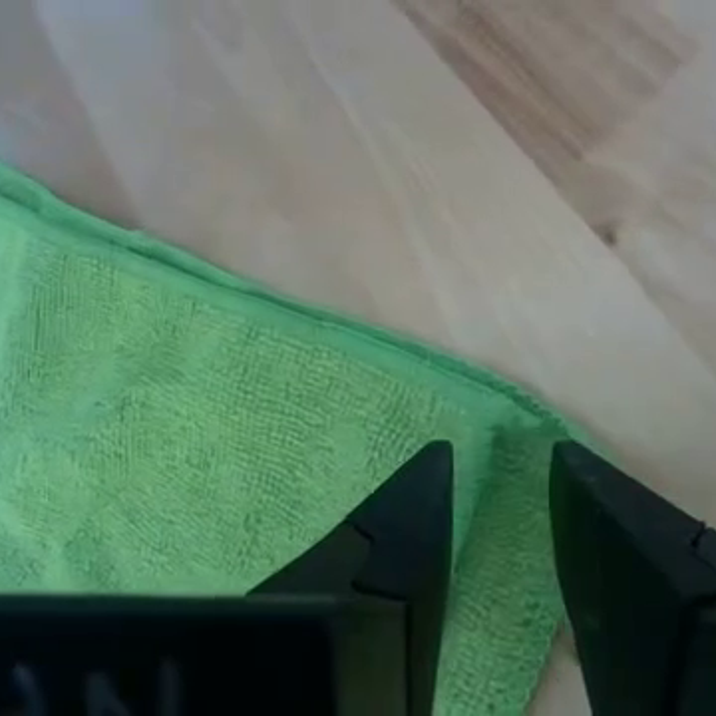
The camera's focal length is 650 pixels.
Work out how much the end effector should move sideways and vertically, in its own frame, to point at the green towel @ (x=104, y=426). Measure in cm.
left 10.4; down 2.1
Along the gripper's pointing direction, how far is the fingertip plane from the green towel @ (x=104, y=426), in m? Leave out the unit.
0.064
